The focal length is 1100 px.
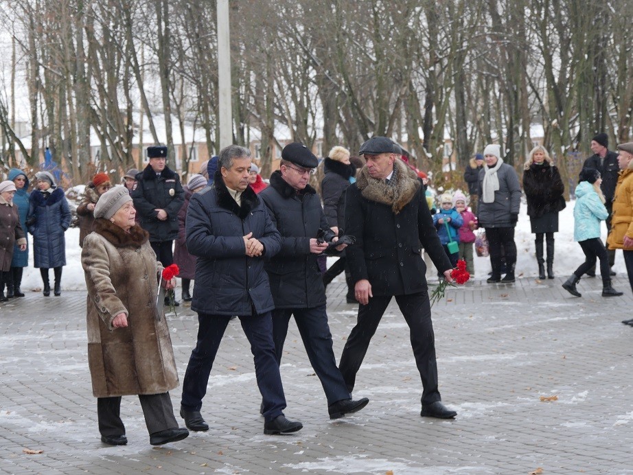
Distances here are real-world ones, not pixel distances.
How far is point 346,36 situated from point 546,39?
5913 millimetres

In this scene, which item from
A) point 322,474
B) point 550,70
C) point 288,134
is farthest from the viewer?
point 288,134

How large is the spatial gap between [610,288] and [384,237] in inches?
292

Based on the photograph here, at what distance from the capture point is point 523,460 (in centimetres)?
633

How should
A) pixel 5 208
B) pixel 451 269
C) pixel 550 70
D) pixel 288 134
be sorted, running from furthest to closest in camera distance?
pixel 288 134
pixel 550 70
pixel 5 208
pixel 451 269

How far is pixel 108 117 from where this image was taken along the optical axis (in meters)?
41.6

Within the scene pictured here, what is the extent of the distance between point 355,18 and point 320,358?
22.9m

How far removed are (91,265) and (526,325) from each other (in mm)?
6675

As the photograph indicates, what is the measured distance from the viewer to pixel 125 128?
38031 millimetres

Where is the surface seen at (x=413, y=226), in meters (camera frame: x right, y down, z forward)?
(0.69, -0.08, 7.77)

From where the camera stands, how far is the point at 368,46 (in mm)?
31859

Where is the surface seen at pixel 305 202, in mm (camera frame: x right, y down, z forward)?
(-80, -249, 7711)

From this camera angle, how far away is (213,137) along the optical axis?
51.7 meters

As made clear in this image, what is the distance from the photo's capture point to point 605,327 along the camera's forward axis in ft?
38.9

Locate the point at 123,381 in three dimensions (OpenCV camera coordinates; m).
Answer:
(-1.22, 0.91, 6.93)

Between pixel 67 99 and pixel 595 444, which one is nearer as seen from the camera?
pixel 595 444

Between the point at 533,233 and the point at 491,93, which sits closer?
the point at 533,233

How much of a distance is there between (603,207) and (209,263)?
29.0ft

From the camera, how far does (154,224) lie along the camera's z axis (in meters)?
14.2

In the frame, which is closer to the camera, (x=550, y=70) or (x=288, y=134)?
(x=550, y=70)

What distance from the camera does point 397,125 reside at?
178ft

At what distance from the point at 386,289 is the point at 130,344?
6.04 feet

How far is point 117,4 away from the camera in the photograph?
115 ft
